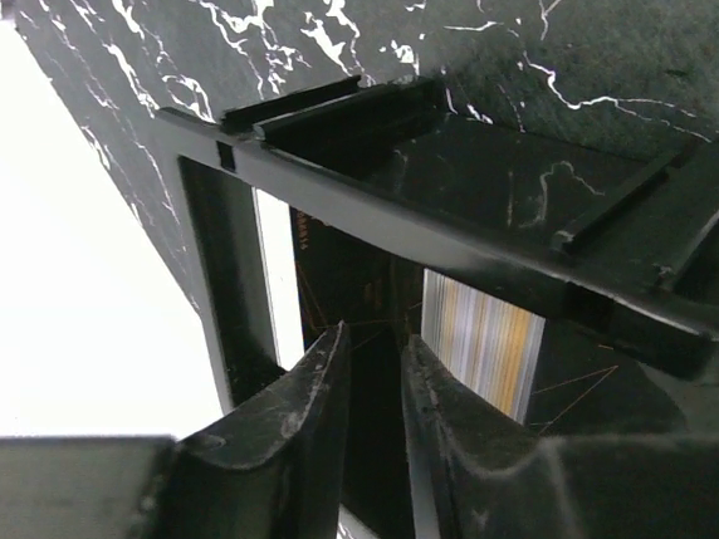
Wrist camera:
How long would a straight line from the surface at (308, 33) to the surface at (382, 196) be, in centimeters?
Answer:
around 12.8 centimeters
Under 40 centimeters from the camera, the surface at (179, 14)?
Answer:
yep
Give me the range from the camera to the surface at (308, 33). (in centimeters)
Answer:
around 20.5 centimeters
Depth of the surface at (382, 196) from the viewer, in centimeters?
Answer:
around 10.4 centimeters
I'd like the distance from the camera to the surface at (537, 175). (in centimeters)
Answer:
around 13.1 centimeters
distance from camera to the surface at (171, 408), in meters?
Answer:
around 0.417 meters
